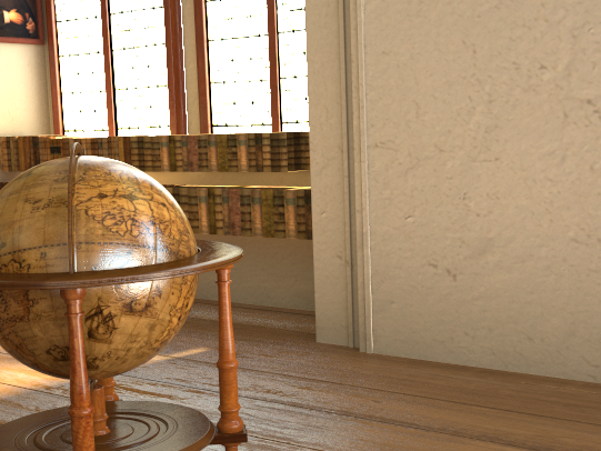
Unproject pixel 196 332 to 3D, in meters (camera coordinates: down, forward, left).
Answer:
(0.79, 7.23, 0.77)

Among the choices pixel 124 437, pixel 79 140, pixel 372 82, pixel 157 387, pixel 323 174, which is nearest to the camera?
pixel 124 437

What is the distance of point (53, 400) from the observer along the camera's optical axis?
5534mm

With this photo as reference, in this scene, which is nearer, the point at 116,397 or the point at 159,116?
the point at 116,397

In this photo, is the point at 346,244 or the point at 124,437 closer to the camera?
the point at 124,437

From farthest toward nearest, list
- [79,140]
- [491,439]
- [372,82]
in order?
[79,140] → [372,82] → [491,439]

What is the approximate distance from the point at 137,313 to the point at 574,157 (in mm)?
2806

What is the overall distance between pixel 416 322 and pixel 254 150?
76.2 inches

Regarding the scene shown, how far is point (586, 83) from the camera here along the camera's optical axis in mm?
5322

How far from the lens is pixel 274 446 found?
458 cm

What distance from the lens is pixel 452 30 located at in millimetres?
5783

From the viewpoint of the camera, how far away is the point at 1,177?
9238 millimetres

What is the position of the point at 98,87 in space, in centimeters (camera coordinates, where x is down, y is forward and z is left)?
(-127, 917, 186)

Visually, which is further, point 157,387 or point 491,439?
point 157,387

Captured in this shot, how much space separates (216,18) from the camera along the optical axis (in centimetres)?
820

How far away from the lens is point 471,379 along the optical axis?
5.62 m

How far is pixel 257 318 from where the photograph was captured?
25.2 ft

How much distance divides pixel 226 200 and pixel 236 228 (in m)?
0.23

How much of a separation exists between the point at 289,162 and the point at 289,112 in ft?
1.93

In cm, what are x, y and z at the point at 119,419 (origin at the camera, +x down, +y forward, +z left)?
(85, 430, 79)

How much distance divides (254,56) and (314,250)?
2.06 meters

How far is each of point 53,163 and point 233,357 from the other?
3.53 feet

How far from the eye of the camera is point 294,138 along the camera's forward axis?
24.2 feet
